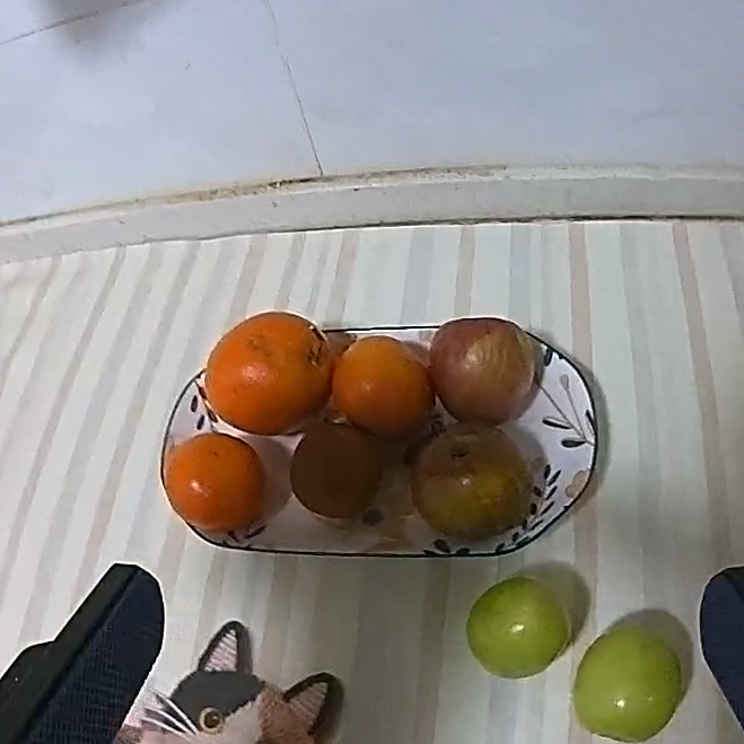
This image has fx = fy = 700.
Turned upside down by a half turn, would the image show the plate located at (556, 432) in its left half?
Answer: yes
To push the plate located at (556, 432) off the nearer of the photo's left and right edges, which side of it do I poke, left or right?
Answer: left
